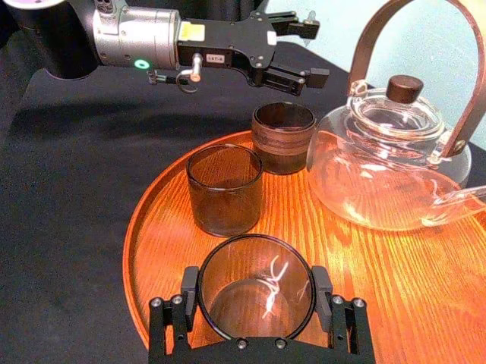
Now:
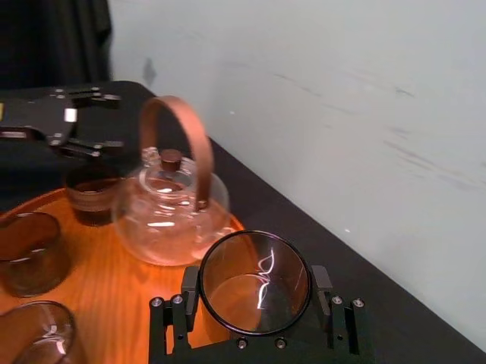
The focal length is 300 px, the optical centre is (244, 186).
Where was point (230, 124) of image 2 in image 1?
[427, 73]
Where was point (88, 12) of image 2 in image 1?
out of view
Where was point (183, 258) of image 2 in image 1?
[402, 222]
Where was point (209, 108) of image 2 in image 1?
[393, 57]
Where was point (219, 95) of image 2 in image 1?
[414, 37]
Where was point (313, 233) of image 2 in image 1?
out of view
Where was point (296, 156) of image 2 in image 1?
out of view
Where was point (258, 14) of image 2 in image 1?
out of view
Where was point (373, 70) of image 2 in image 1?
out of view
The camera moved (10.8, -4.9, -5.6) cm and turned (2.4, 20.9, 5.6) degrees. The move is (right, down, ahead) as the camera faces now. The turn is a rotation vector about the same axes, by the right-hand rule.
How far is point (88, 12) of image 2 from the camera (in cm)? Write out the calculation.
In image 1: out of view, so can't triangulate
Depth by eye: about 84.9 cm
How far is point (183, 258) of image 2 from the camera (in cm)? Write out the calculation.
In image 1: (402, 222)
Lens distortion: small
With the camera's turn undone = (402, 222) rotated by (-2.4, -20.9, -5.6) degrees = (284, 221)
Shift in x = 284 - 183 = 101 px
Pixels from centre = 284 - 244 = 40 px
Depth = (focal length * move right - pixels from centre * move ahead) / shift = (300 * 10.8 - 40 * (-5.6)) / 101 = (3240 - (-224)) / 101 = 3464 / 101 = 34.3 cm
